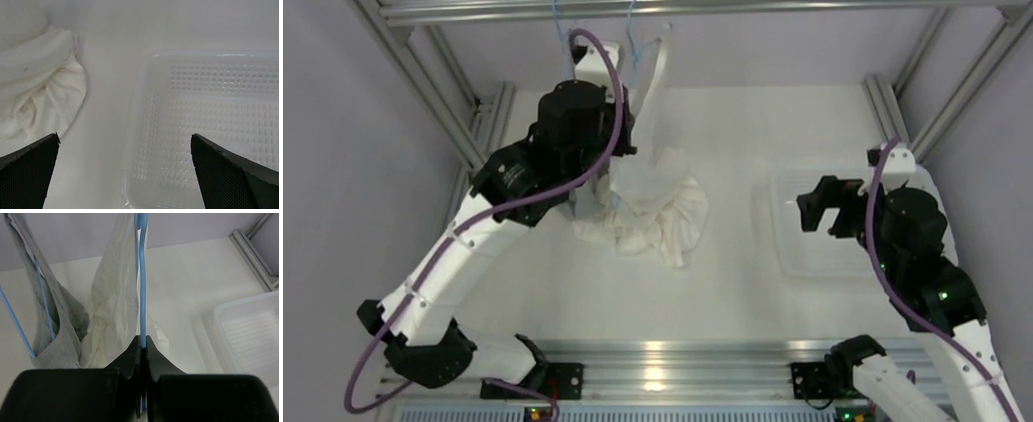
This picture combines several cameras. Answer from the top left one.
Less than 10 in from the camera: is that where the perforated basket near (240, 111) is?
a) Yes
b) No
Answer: b
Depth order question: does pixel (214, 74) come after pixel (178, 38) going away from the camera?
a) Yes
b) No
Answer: b
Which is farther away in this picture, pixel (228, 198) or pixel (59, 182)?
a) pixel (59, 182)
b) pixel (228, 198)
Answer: a
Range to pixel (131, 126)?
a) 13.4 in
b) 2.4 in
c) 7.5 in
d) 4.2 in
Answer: a
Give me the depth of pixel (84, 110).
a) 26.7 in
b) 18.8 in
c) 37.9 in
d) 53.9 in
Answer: b
